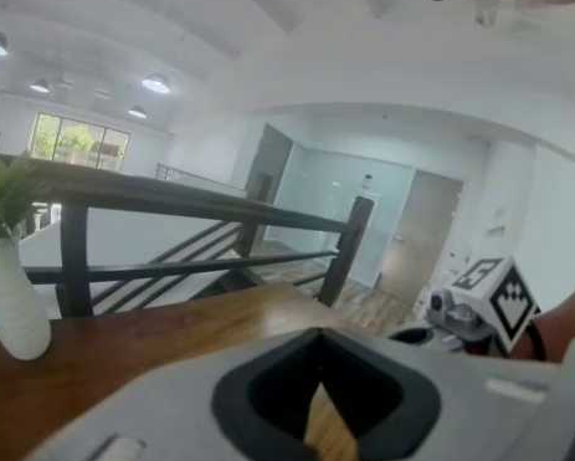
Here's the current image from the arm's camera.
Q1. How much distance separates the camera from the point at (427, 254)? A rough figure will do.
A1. 2.8 m

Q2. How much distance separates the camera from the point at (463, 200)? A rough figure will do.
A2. 2.4 m

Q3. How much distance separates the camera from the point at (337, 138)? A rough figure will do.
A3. 3.8 m

